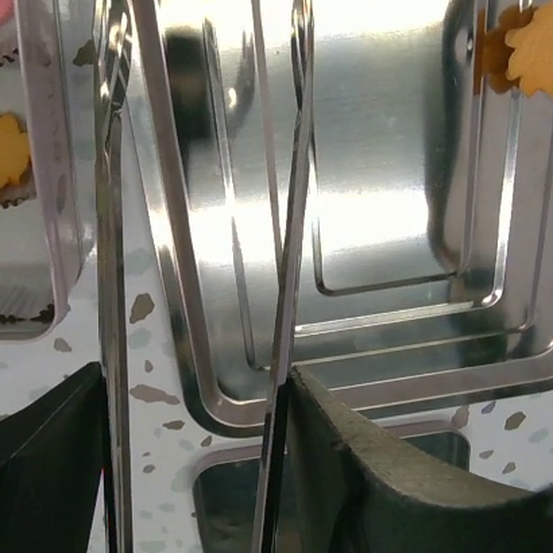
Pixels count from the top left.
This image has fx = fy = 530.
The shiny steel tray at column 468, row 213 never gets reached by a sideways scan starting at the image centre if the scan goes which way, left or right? left
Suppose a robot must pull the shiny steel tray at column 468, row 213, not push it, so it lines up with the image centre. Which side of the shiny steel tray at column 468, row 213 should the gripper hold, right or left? left
